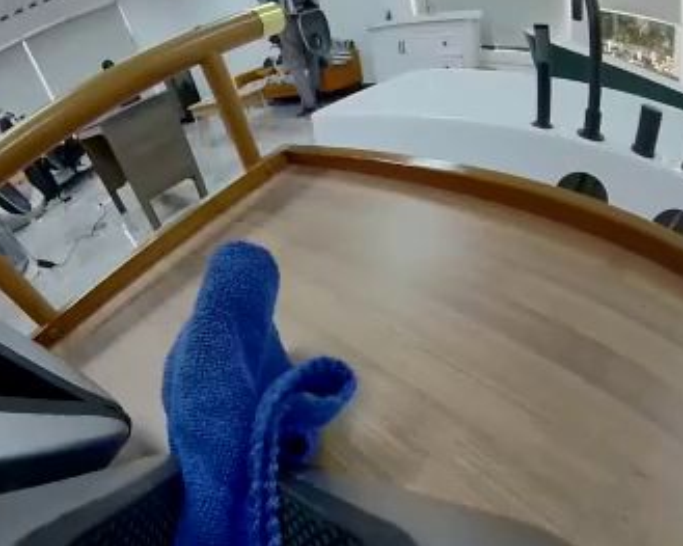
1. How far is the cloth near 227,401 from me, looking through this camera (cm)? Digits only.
8.5
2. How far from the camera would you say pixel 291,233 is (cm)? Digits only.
20.6
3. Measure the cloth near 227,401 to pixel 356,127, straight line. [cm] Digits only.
83.9
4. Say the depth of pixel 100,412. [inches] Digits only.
3.4
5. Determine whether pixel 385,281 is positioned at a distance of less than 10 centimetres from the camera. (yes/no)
no
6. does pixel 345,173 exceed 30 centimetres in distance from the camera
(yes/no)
no
